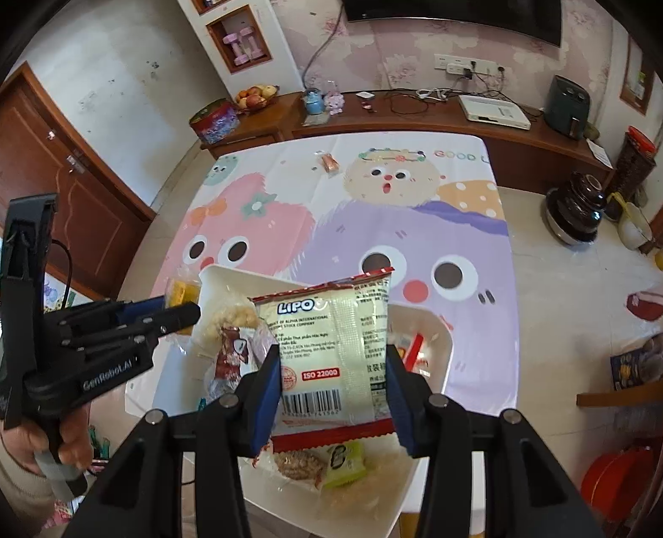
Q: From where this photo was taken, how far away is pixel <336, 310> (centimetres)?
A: 11.1
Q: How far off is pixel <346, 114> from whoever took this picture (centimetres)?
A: 111.5
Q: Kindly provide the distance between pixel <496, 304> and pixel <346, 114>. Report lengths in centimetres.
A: 116.8
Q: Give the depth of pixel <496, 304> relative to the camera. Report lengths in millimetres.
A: 282
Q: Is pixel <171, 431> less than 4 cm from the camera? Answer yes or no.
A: no
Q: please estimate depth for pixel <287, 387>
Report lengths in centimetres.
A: 10.5
